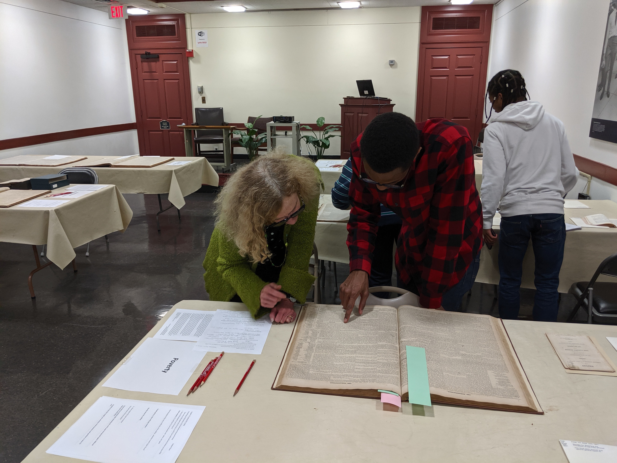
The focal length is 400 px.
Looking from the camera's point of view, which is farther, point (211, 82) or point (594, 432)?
point (211, 82)

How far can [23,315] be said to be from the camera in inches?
110

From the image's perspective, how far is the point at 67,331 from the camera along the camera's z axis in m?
2.59

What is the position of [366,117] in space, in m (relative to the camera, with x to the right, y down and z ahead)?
(0.91, -1.79, 6.30)

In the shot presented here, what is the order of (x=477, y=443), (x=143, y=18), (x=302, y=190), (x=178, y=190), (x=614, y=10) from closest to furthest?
(x=477, y=443), (x=302, y=190), (x=614, y=10), (x=178, y=190), (x=143, y=18)

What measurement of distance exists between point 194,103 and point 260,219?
7729 millimetres

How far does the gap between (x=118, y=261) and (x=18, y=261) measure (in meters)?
0.94

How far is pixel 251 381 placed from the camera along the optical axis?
0.98 m

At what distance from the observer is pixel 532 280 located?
2.23 metres

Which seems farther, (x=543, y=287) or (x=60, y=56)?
(x=60, y=56)

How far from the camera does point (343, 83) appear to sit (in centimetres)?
769

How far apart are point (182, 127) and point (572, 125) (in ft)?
18.3

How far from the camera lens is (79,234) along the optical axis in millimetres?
2959

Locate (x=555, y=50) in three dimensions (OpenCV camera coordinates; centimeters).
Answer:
(256, -187, 415)

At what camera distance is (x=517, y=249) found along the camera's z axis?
2002 millimetres

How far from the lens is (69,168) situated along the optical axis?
3.93 metres

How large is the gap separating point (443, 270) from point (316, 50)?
7.25 m

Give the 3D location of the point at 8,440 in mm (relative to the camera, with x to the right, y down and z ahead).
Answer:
(-1289, 898, 1729)

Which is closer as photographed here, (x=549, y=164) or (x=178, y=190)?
(x=549, y=164)

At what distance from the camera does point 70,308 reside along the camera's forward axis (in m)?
2.88

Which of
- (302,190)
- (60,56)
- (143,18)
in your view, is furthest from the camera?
(143,18)

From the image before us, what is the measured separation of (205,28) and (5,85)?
3.66 metres

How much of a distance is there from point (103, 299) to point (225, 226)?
222cm
